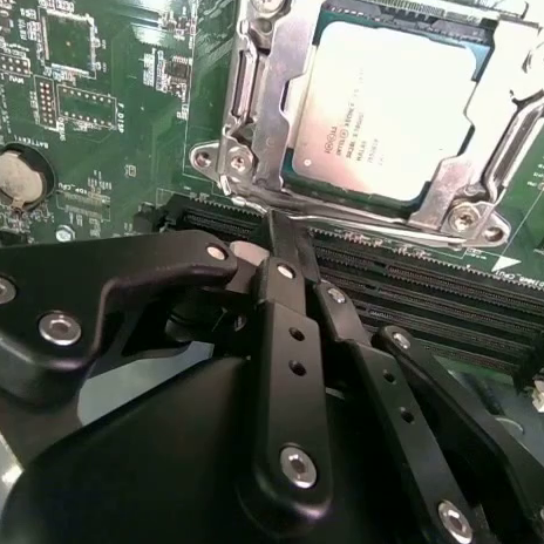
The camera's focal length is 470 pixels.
### Which side of the metal-framed socket, left or right in the camera view, faces away from the cpu?
left

### Does a leftward nudge carry the green motherboard at pixel (87,90) away from the centre or toward the centre of the image?
away from the centre

### Which way should the wrist shift in the image, left or right, to go from hovering above the metal-framed socket to hovering above the cpu?
right

